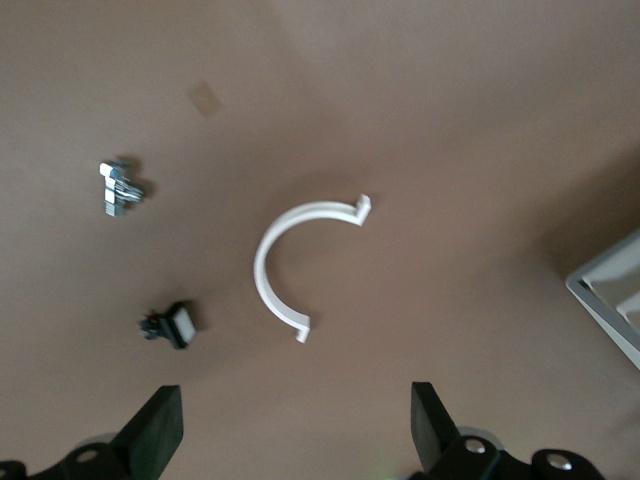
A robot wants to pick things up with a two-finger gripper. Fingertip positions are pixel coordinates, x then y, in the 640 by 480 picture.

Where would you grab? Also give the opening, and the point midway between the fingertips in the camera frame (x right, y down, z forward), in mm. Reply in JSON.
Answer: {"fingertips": [[251, 241], [276, 250]], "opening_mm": 30, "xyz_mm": [-67, 2, 445]}

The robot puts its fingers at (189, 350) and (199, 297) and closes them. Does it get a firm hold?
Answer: No

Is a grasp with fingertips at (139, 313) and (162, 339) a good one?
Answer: Yes

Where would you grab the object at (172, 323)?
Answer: [[140, 336], [194, 308]]

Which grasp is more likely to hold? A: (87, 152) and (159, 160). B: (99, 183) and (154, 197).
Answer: B

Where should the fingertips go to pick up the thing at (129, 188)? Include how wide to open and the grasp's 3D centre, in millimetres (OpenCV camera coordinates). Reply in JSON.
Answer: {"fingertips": [[99, 188], [153, 190]], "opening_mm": 58, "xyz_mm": [-211, -59, 412]}

